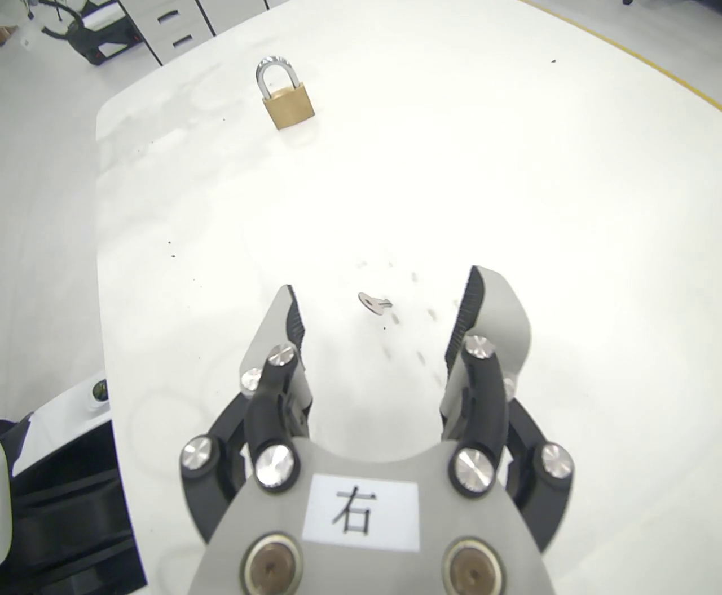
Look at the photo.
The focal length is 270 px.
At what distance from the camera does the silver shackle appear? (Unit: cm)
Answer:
Around 25cm.
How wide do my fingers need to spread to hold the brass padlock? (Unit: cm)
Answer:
4cm
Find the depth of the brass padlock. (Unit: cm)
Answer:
Approximately 28cm.
